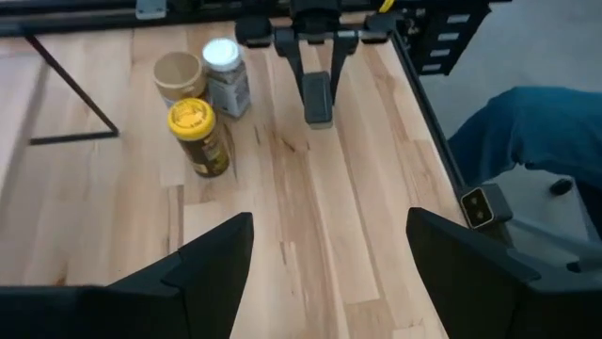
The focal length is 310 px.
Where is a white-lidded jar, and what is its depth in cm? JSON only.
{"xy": [222, 56], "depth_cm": 36.9}
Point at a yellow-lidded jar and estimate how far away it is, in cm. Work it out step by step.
Position in the image: (191, 118)
Endpoints: (182, 146), (217, 128)
Apparent size = √((217 - 182)² + (146 - 128)²) = 39 px
Actual size ≈ 4.4 cm
Depth = focal length × actual size / apparent size = 310 × 4.4 / 39 = 35.0 cm
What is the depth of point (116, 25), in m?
0.527
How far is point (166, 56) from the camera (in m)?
0.363
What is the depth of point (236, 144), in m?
0.439
